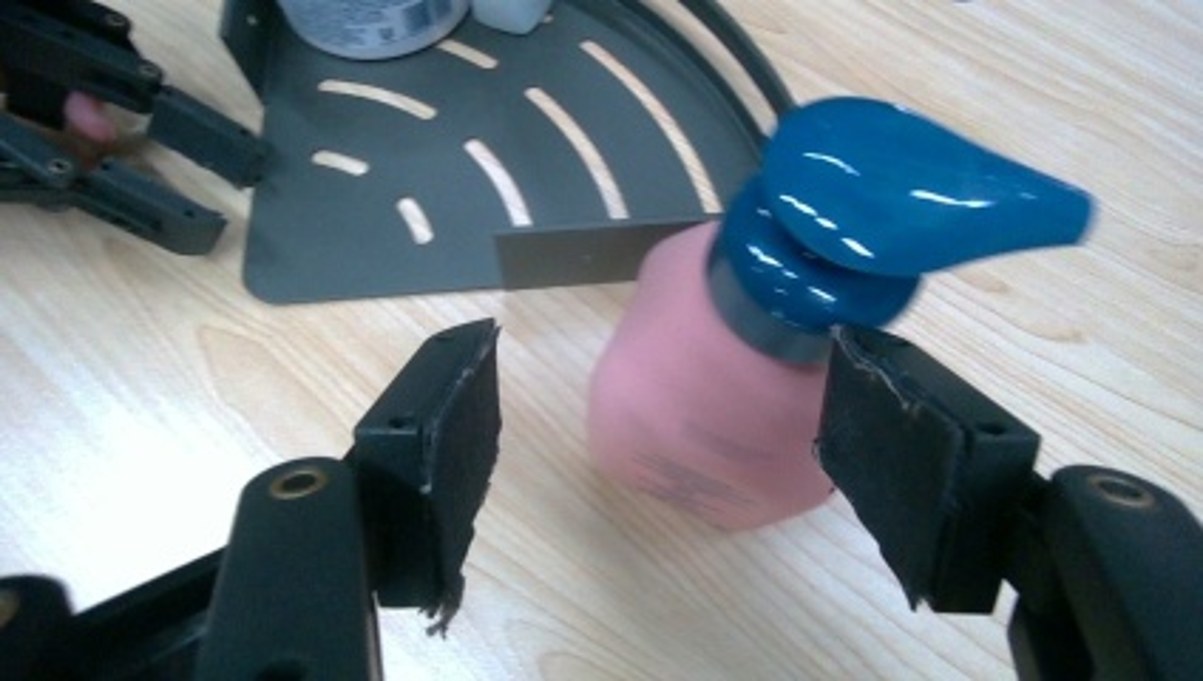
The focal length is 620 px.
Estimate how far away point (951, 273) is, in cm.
25.8
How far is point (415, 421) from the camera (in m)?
0.072
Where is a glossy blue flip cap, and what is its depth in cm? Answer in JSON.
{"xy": [903, 202], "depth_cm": 9.5}
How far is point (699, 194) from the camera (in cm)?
26.6
